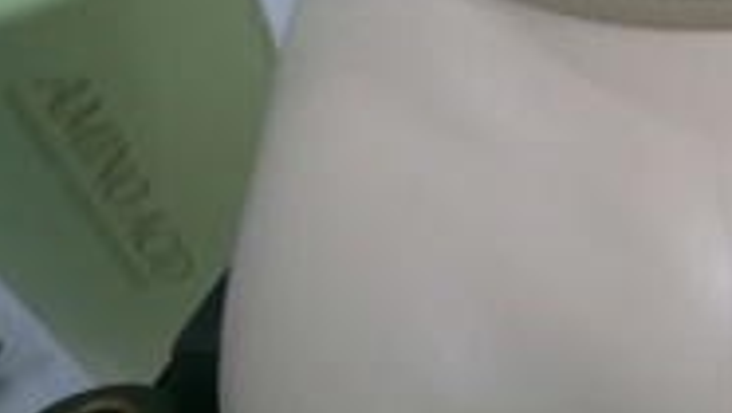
What distance separates the green bottle at column 13, row 45 from the camera? Answer: approx. 14.0 centimetres
distance from camera to pixel column 714, row 151? Answer: approx. 6.0 centimetres
Which is farther from the spot the photo was taken from, pixel column 116, row 355 or pixel column 423, row 293? Answer: pixel column 116, row 355
Pixel column 226, row 60 or pixel column 517, row 226: which one is nearer the camera? Answer: pixel column 517, row 226
Which object lies further away from the lens, pixel column 572, row 241 or pixel column 175, row 194? Answer: pixel column 175, row 194
